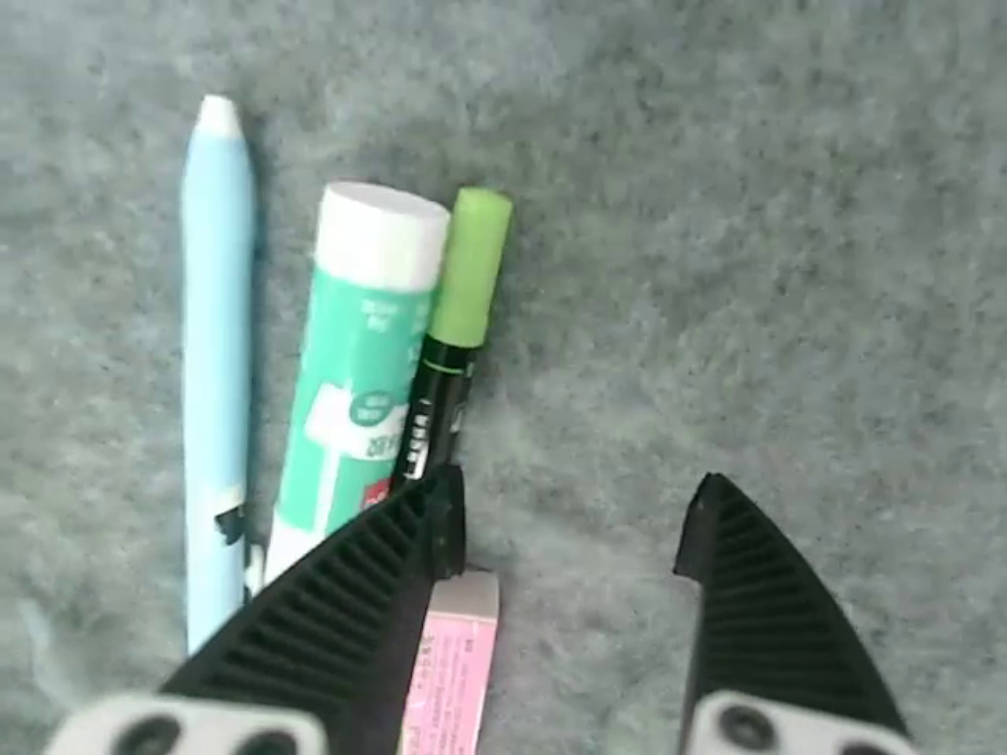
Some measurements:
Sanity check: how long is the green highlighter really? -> 5.3 centimeters
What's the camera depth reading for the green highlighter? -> 11.9 centimeters
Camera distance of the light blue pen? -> 11.9 centimeters
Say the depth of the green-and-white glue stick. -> 11.4 centimeters
